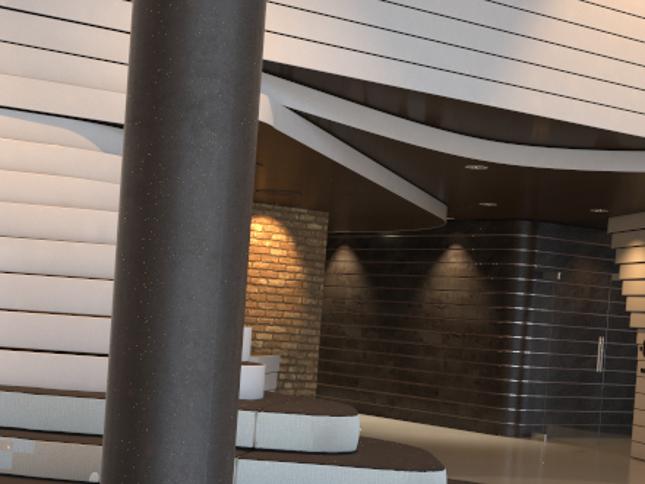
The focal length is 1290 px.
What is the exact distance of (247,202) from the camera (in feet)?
11.8

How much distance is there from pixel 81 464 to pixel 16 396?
0.49 metres

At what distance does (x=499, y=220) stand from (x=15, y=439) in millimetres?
11976

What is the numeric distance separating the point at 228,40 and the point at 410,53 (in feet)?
17.8

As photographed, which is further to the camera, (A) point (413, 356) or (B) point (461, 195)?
(A) point (413, 356)

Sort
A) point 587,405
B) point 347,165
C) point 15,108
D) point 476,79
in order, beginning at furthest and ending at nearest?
1. point 587,405
2. point 347,165
3. point 476,79
4. point 15,108

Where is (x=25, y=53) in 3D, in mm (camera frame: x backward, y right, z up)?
(-7007, -1620, 1033)

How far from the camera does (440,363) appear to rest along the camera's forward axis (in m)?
17.1

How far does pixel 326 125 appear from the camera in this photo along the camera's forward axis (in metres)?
9.42

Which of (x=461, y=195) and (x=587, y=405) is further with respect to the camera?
(x=587, y=405)

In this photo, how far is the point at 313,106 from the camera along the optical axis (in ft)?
29.3

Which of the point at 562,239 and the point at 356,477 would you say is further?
the point at 562,239

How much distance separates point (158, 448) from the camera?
341 centimetres

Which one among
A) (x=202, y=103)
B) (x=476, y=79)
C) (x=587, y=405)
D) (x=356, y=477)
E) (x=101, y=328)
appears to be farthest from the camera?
(x=587, y=405)

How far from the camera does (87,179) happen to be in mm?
7015

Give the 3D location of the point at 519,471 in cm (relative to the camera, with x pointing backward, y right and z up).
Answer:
(-1231, 185, -217)

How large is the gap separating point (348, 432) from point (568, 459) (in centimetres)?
868

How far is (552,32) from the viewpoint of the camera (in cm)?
969

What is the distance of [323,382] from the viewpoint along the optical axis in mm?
18858

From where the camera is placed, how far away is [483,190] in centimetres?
1332

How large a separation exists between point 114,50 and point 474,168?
4.88 meters

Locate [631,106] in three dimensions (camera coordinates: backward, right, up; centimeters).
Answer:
(-1027, 233, 102)

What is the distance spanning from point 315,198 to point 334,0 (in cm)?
496
